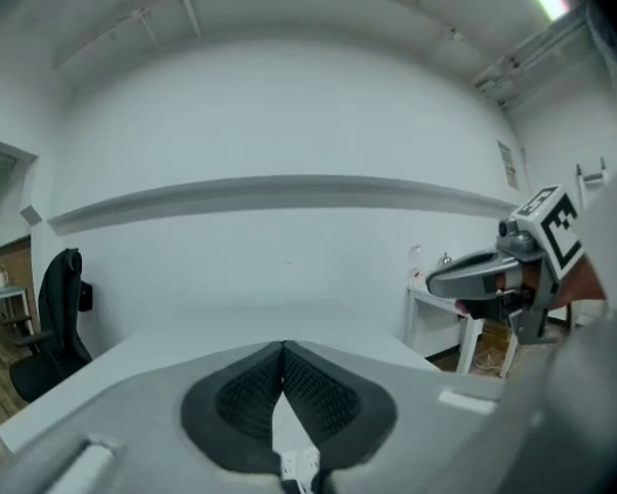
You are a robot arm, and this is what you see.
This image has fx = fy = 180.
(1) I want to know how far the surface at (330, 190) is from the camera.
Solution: approx. 119.4 cm
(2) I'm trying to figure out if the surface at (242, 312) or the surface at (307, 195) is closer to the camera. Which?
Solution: the surface at (242, 312)
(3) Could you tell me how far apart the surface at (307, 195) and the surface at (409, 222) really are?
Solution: approx. 81.0 cm
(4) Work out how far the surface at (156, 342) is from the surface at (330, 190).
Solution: approx. 126.7 cm
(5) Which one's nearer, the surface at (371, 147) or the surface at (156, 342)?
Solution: the surface at (156, 342)
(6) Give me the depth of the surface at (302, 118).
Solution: approx. 101.1 cm
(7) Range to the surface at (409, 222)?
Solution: approx. 130.5 cm
